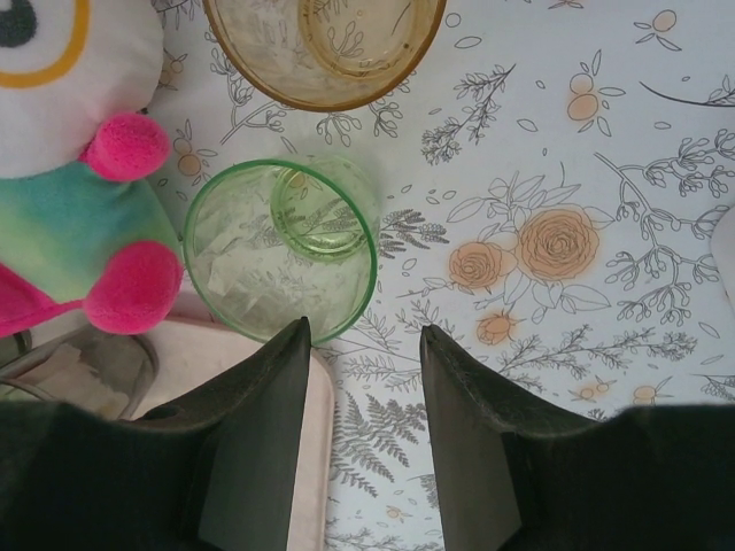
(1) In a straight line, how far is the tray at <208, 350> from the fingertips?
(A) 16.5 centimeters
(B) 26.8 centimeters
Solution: A
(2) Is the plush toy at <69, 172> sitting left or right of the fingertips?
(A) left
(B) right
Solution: A
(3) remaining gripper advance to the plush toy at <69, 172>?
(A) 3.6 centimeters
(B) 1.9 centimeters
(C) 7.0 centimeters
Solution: C
